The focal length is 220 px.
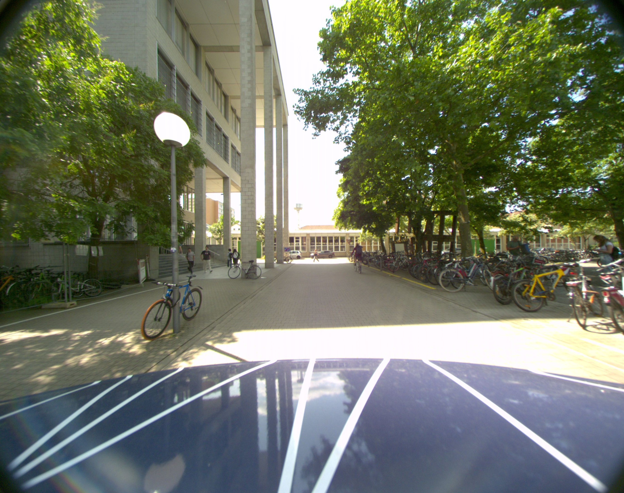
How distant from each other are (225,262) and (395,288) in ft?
59.7

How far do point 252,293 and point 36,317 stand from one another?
547 cm

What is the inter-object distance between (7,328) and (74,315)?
1027 millimetres

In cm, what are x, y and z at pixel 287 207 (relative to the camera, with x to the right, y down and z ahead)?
(-322, -516, 2762)

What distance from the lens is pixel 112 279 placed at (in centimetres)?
1130

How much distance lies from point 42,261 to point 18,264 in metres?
1.24

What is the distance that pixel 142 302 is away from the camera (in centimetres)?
692

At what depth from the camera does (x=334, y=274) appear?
13654mm

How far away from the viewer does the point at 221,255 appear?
22.2m

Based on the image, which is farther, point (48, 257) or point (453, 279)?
point (48, 257)

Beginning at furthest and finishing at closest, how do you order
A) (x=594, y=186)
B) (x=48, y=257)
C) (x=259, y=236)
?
1. (x=259, y=236)
2. (x=594, y=186)
3. (x=48, y=257)

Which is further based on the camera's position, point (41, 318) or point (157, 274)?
point (157, 274)

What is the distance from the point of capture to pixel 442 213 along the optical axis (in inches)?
671

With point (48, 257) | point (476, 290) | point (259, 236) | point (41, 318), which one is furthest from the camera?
point (259, 236)

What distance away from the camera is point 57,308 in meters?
5.92

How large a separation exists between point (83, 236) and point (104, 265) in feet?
28.8

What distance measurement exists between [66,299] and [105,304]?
0.88 meters

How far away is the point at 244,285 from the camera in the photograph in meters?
9.77

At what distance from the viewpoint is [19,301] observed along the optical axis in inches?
233

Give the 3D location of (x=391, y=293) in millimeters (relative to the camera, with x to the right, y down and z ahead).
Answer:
(2817, 1586, 7878)

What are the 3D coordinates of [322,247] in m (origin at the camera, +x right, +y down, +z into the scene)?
(1.93, -0.25, 43.28)

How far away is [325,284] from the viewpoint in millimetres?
10203
